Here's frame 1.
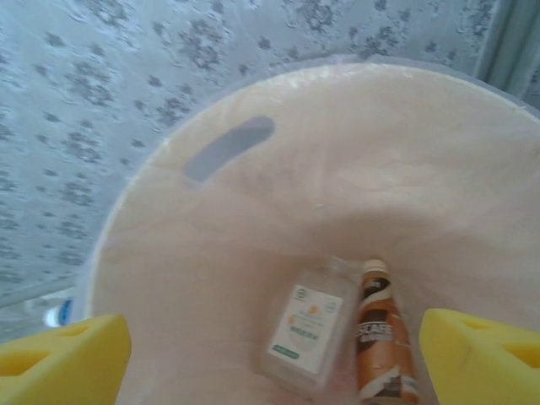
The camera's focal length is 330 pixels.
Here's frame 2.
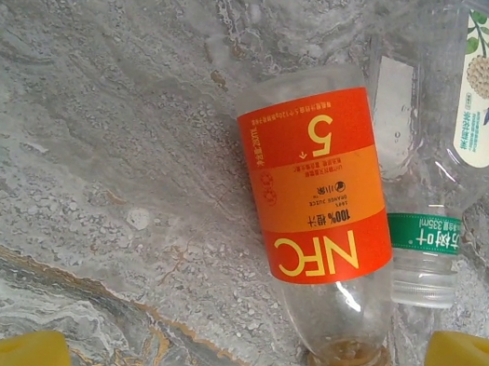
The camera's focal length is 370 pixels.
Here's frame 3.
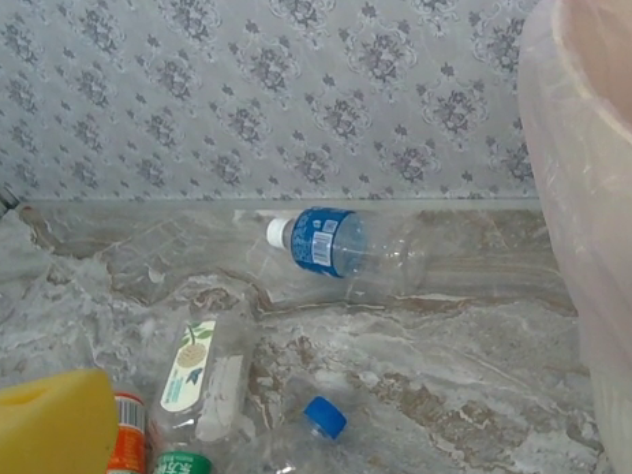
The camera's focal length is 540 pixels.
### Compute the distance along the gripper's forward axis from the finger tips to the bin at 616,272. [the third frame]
57 mm

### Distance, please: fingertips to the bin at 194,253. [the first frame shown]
190 mm

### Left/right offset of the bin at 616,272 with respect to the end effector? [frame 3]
69 mm to the right

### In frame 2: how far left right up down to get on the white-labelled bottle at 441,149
95 mm to the right, 24 mm up

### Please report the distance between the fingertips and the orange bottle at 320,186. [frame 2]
75 mm

